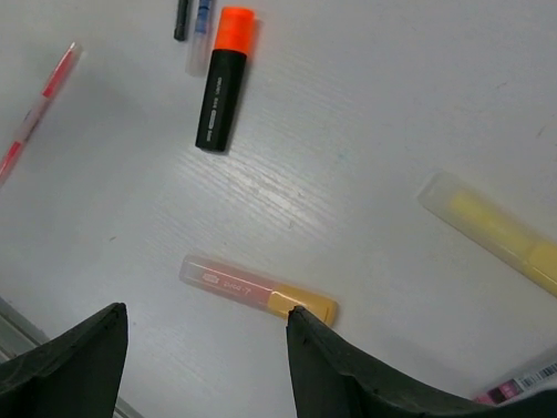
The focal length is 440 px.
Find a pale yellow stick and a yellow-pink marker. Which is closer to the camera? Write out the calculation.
Pale yellow stick: pixel (501, 235), depth ≈ 26.5 cm
Yellow-pink marker: pixel (256, 289), depth ≈ 31.5 cm
Compare the depths: 26.5 < 31.5
Closer: pale yellow stick
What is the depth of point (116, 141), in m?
0.37
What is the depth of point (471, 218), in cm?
27.2
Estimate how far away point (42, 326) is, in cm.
38.9
